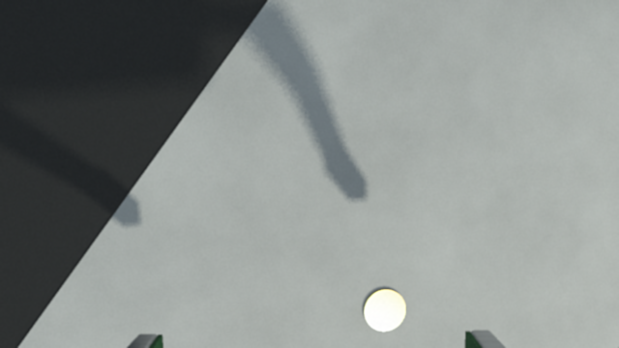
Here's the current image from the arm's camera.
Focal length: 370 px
How far ahead of the fingertips is the coin at (384, 309), measured along the gripper's pointing direction? (Unit: millimetres) No need to be exact. Leave out the unit.

66

How far ahead of the fingertips is the spot at (533, 120), measured along the gripper's pointing direction? (Unit: millimetres) No need to be exact. Leave out the unit.

85

How far ahead of the fingertips is the spot at (409, 39), measured along the gripper's pointing direction? (Unit: millimetres) No need to be exact. Leave out the unit.

79

How far ahead of the fingertips is the spot at (163, 193), measured along the gripper's pointing direction? (Unit: millimetres) No need to be exact. Leave out the unit.

59

The gripper should point straight at the spot at (163, 193). How far must it move in each in-plane direction? (Unit: millimetres) No need to be exact.

71 left, 40 up

For the gripper to line up with the spot at (533, 120), what vertical move in the tool frame is needed? (Unit: millimetres) No need to be exact.

75 up

Which way should the end effector shift to line up with the coin at (384, 309), left or right?

right

Compute the x-y correction (gripper frame, no approach) needed to point the gripper at the spot at (409, 39). (Unit: millimetres) No need to be exact.

49 right, 116 up

